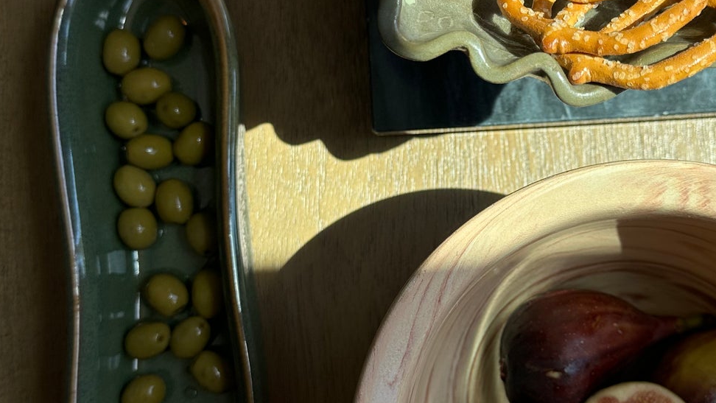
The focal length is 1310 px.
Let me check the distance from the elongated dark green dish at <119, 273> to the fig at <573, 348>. Close to 0.178 m.
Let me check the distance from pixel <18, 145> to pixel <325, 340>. Close to 0.139 m.
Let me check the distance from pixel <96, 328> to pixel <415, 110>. Close to 0.143 m.
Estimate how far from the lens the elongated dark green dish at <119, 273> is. The elongated dark green dish at <119, 273> sits about 0.494 m away.
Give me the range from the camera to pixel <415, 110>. 0.464 m from the camera.
